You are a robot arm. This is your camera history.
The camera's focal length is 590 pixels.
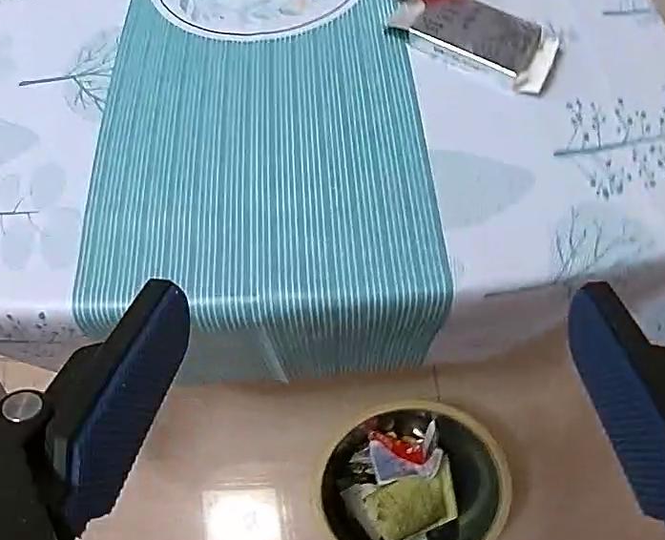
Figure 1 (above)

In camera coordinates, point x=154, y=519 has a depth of 90.4 centimeters.
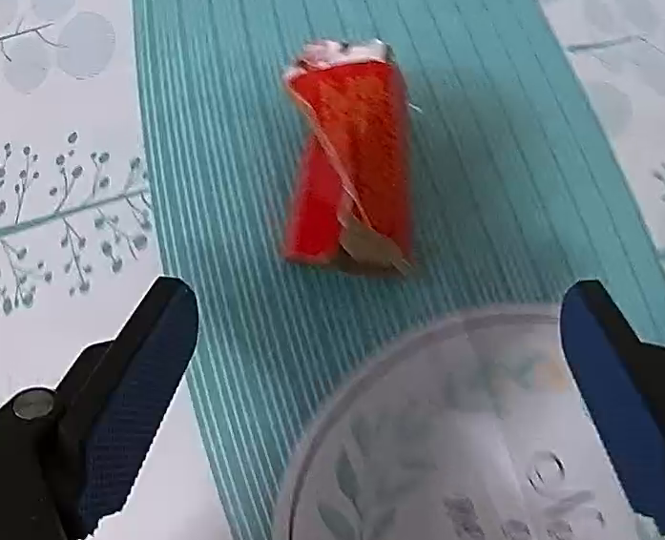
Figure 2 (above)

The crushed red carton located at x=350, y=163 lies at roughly 21.7 centimeters from the camera.
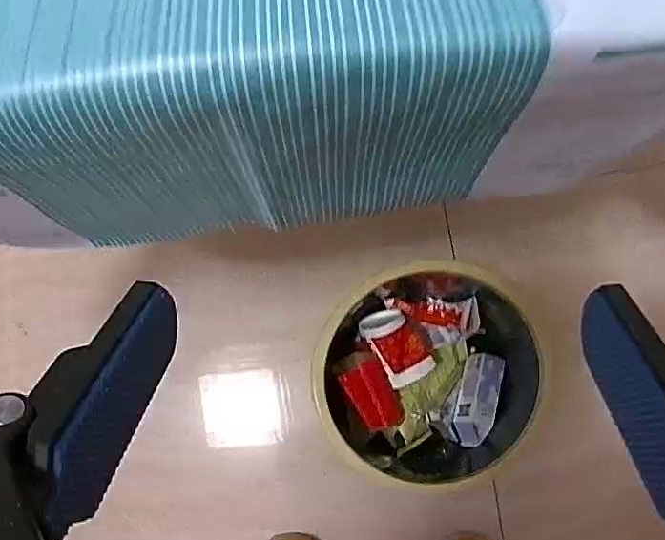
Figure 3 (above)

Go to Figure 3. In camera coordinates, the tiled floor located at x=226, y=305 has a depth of 84.6 centimeters.
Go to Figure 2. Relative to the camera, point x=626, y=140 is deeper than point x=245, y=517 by 5.6 centimeters.
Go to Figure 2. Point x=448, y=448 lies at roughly 24.0 centimeters from the camera.
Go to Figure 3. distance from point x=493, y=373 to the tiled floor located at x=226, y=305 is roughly 38.3 centimeters
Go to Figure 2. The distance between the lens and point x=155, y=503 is 22.6 centimeters.
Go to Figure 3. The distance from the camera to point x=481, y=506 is 79.1 centimeters.
